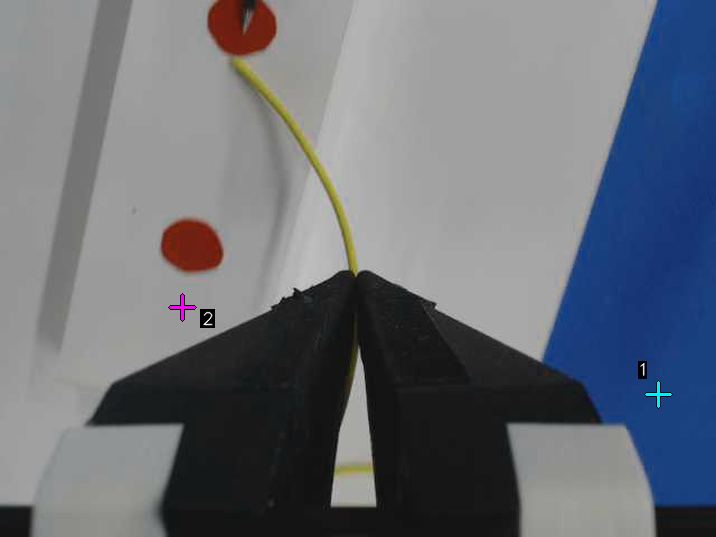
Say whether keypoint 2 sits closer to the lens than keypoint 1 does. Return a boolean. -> true
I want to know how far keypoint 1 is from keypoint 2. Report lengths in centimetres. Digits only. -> 16.1
